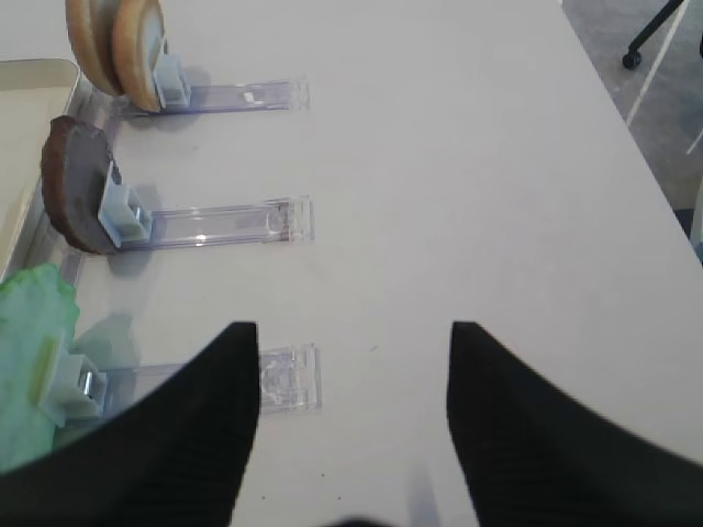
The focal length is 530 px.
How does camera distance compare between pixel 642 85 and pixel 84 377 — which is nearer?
pixel 84 377

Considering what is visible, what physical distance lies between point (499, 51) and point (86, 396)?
1.509ft

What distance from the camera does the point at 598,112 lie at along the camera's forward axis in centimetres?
47.1

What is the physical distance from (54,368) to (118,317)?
0.242 feet

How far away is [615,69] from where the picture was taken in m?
1.862

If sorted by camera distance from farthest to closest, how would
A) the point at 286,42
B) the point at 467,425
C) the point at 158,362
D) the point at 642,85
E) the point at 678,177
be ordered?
the point at 642,85 → the point at 678,177 → the point at 286,42 → the point at 158,362 → the point at 467,425

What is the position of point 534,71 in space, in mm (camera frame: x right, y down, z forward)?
(168, -164, 506)

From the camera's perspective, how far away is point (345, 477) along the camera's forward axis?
0.977ft

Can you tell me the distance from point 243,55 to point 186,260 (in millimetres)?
247

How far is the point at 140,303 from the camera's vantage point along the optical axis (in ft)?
1.201

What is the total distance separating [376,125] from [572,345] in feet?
0.792

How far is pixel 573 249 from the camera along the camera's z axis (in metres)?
0.385

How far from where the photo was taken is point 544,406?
0.269ft

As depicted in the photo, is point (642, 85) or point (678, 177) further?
point (642, 85)

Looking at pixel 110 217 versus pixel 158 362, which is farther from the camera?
pixel 110 217

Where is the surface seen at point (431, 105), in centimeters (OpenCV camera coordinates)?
(6.8, -12.6, 48.1)

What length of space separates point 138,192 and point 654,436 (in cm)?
39.1

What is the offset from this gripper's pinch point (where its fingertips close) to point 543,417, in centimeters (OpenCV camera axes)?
(2.8, 0.0, -4.4)

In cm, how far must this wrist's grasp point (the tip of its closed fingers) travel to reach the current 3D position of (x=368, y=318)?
23.4

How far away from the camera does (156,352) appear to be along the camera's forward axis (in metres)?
0.344

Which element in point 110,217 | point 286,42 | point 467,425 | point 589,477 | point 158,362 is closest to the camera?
point 589,477

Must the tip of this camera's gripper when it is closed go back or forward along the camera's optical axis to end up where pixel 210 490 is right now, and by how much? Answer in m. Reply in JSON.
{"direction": "back", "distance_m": 0.037}

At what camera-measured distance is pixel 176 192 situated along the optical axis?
42.6 centimetres

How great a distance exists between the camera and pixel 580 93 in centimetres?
48.6

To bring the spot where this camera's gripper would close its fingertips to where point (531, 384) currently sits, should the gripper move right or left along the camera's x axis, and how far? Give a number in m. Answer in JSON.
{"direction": "right", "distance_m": 0.030}

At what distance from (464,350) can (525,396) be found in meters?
0.021

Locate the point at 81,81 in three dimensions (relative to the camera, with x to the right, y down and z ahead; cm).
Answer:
(-24.4, -14.7, 48.3)
